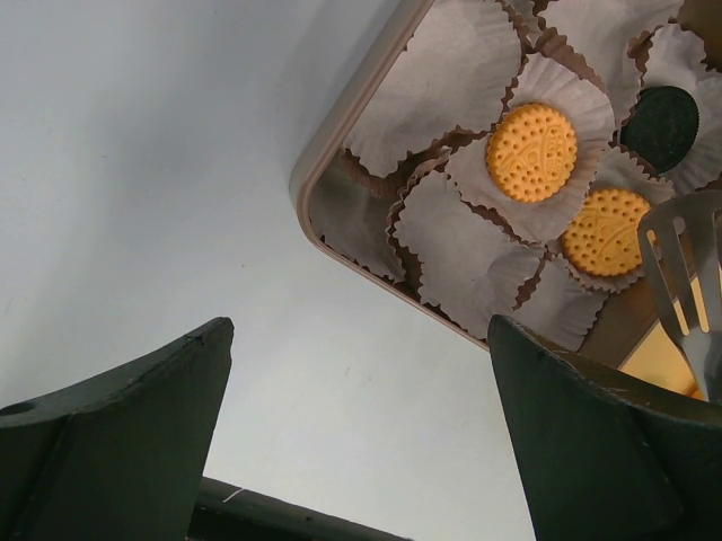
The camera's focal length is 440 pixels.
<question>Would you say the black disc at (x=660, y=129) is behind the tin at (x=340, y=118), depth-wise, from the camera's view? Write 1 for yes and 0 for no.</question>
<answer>1</answer>
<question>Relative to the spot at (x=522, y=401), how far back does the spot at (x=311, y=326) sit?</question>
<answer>~12.3 centimeters</answer>
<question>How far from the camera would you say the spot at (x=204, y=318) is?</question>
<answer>~22.7 centimeters</answer>
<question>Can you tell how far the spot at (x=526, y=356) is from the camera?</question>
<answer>~11.6 centimeters</answer>
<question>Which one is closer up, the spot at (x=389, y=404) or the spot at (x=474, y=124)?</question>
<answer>The spot at (x=474, y=124)</answer>
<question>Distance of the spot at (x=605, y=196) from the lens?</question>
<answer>~23.9 centimeters</answer>
